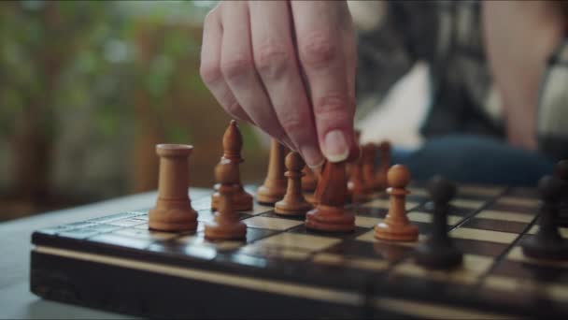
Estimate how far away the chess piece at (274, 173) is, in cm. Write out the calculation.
Edge pixels: (282, 144), (264, 204)
True size ≈ 4.1 cm
Apparent size = √((282 - 264)² + (204 - 144)²) = 63 px
Focal length ≈ 1090 px
Distance = focal length × true size / apparent size = 1090 × 4.1 / 63 = 70.9 cm
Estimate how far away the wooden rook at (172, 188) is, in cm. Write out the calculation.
Edge pixels: (173, 144), (172, 232)
True size ≈ 4.9 cm
Apparent size = √((173 - 172)² + (232 - 144)²) = 88 px
Distance = focal length × true size / apparent size = 1090 × 4.9 / 88 = 60.7 cm
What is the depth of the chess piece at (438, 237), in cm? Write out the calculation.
Edge pixels: (449, 179), (431, 269)
True size ≈ 4.6 cm
Apparent size = √((449 - 431)² + (269 - 179)²) = 92 px
Distance = focal length × true size / apparent size = 1090 × 4.6 / 92 = 54.5 cm
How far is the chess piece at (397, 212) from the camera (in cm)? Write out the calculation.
Edge pixels: (396, 164), (395, 242)
True size ≈ 4.3 cm
Apparent size = √((396 - 395)² + (242 - 164)²) = 78 px
Distance = focal length × true size / apparent size = 1090 × 4.3 / 78 = 60.1 cm
